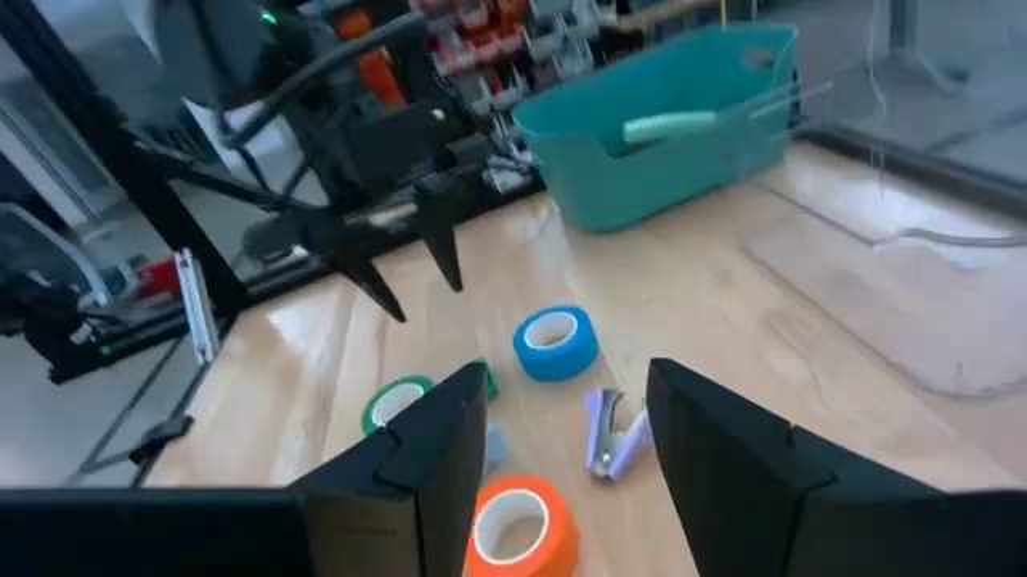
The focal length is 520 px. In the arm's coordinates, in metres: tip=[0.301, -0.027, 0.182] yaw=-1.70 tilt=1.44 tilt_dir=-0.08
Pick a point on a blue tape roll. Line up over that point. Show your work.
Blue tape roll: at (548, 363)
Spot straight below the gripper: below the picture
Error right in the picture ≈ -0.044 m
Error up in the picture ≈ 0.221 m
Picture right, in the arm's axes = (cos(yaw), sin(yaw)) = (cos(-1.70), sin(-1.70)) = (-0.129, -0.992)
Picture up, in the arm's axes = (-sin(yaw), cos(yaw)) = (0.992, -0.129)
Move = error right · picture right + error up · picture up = -0.044 · (-0.129, -0.992) + 0.221 · (0.992, -0.129) = (0.225, 0.015) m
Target = tip + move = (0.301, -0.027) + (0.225, 0.015) = (0.526, -0.012) m
Length of the move = √(0.225² + 0.015²) = 0.225 m
Already lined up (within 0.02 m)? 0.225 ≥ 0.02, so no
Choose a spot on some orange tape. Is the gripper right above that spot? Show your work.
Orange tape: at (522, 497)
Spot straight below the gripper: below the picture
Error right in the picture ≈ -0.066 m
Error up in the picture ≈ 0.111 m
Picture right, in the arm's axes = (cos(yaw), sin(yaw)) = (cos(-1.70), sin(-1.70)) = (-0.129, -0.992)
Picture up, in the arm's axes = (-sin(yaw), cos(yaw)) = (0.992, -0.129)
Move = error right · picture right + error up · picture up = -0.066 · (-0.129, -0.992) + 0.111 · (0.992, -0.129) = (0.119, 0.051) m
Target = tip + move = (0.301, -0.027) + (0.119, 0.051) = (0.420, 0.024) m
Length of the move = √(0.119² + 0.051²) = 0.129 m
Lined up (within 0.02 m)? 0.129 ≥ 0.02, so no
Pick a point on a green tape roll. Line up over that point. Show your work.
Green tape roll: at (408, 387)
Spot straight below the gripper: below the picture
Error right in the picture ≈ -0.155 m
Error up in the picture ≈ 0.233 m
Picture right, in the arm's axes = (cos(yaw), sin(yaw)) = (cos(-1.70), sin(-1.70)) = (-0.129, -0.992)
Picture up, in the arm's axes = (-sin(yaw), cos(yaw)) = (0.992, -0.129)
Move = error right · picture right + error up · picture up = -0.155 · (-0.129, -0.992) + 0.233 · (0.992, -0.129) = (0.251, 0.124) m
Target = tip + move = (0.301, -0.027) + (0.251, 0.124) = (0.552, 0.097) m
Length of the move = √(0.251² + 0.124²) = 0.280 m
Already lined up (within 0.02 m)? 0.280 ≥ 0.02, so no
